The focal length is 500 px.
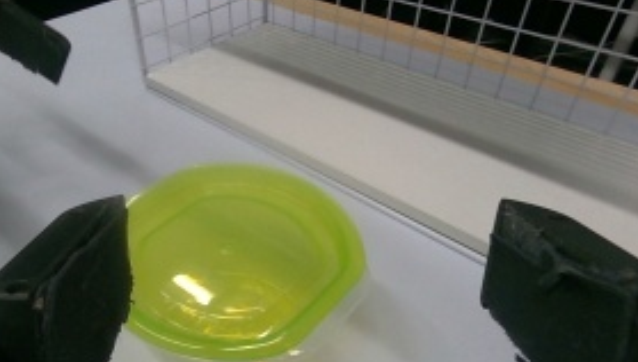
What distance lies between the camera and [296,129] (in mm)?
357

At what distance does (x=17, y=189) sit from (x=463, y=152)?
0.973 ft

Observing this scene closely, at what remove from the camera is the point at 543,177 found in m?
0.329

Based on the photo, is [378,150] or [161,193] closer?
[161,193]

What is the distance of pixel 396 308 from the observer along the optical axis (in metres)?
0.256

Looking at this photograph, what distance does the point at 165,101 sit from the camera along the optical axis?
403 millimetres

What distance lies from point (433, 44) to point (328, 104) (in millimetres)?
154

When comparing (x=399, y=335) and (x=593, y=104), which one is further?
(x=593, y=104)

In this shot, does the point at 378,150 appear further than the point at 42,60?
Yes

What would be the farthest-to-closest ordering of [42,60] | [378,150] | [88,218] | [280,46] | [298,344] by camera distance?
1. [280,46]
2. [378,150]
3. [42,60]
4. [298,344]
5. [88,218]

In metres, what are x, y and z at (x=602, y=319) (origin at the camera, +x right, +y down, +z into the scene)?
(0.040, 0.020, 0.074)

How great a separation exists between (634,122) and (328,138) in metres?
0.230

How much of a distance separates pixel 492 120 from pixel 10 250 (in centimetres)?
33.3

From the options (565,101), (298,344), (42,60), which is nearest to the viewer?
(298,344)

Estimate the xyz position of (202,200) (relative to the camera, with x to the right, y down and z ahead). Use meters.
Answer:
(-0.053, 0.009, 0.220)

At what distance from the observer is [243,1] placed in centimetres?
56.8

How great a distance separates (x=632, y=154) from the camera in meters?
0.353

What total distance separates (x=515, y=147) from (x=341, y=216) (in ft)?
0.624

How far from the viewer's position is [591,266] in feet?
0.255

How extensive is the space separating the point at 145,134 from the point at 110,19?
24.5 centimetres

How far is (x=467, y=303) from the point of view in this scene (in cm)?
26.2

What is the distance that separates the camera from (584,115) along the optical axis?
0.395m

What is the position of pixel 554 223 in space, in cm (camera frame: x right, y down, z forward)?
(4.0, 0.7, 9.1)
